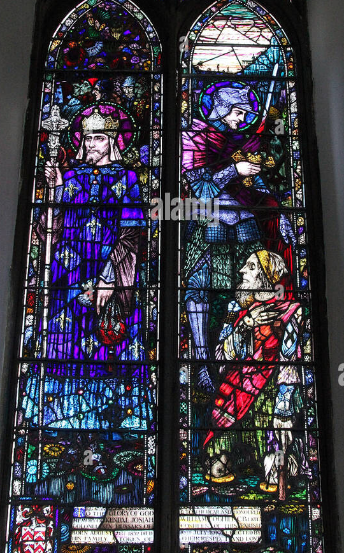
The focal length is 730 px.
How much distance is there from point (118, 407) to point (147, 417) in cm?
12

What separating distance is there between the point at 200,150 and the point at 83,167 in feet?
1.74

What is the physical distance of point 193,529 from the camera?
2.80 meters

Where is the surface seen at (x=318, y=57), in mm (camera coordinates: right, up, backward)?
(682, 1017, -3348)

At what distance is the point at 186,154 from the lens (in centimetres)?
329

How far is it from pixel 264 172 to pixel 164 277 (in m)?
0.68

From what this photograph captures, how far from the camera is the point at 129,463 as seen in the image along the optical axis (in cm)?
286

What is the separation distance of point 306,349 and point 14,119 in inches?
63.0

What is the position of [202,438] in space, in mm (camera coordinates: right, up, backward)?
(118, -630, -2885)

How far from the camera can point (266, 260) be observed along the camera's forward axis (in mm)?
3144

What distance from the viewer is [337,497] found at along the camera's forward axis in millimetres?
2812

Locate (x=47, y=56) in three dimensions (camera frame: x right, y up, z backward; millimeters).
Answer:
(-600, 1062, -3497)

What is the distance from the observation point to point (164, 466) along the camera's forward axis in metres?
2.84

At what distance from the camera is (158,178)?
326 cm

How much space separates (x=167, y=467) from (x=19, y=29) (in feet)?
6.63

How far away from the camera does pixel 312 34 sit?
3.44 metres

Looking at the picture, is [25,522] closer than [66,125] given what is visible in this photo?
Yes

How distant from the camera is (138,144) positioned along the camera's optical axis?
131 inches

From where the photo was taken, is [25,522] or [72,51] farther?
[72,51]

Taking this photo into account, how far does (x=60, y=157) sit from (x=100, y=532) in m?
1.60
